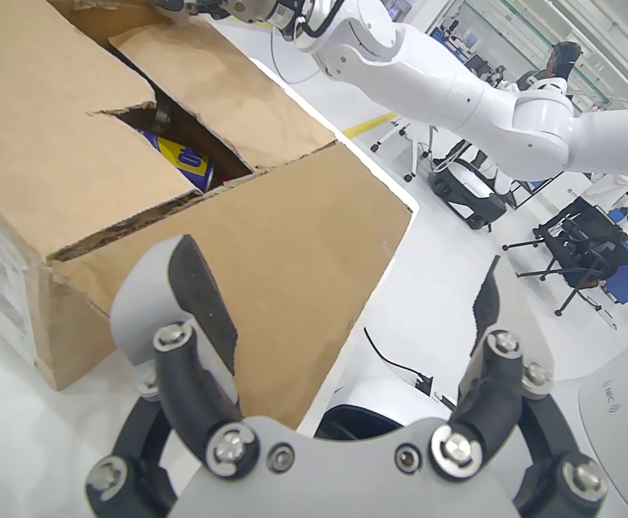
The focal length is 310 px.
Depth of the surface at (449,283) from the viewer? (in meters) It's about 2.007 m away.
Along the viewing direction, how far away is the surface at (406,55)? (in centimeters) Close to 35.5 cm.
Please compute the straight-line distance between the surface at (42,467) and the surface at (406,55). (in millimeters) It comes to 509 mm.
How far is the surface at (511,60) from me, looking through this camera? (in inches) It's roughly 189.0 in from the lens.
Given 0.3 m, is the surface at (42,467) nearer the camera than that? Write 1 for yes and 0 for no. 1
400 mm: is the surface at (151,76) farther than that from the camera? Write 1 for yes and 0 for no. 0
